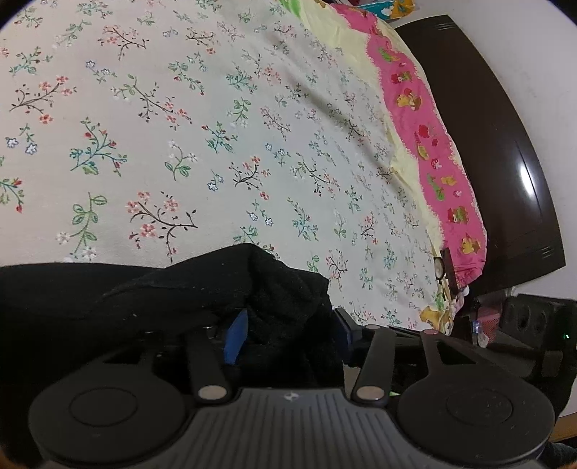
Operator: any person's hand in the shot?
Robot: No, none visible.
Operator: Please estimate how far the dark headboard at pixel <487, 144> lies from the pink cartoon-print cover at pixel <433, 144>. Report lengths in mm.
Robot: The direct distance between the dark headboard at pixel <487, 144> and the pink cartoon-print cover at pixel <433, 144> works out to 455 mm.
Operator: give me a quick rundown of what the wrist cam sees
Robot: A pale fabric with a small floral print covers most of the view, with a black cloth item lying on it. A bright pink printed fabric and a dark, glossy panel are at the upper right against a plain wall. Black gripper parts show along the bottom.
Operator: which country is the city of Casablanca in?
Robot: Casablanca is in Morocco.
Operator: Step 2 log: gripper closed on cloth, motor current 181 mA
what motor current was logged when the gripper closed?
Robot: It was 181 mA.
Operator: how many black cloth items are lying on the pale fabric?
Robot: There is one.
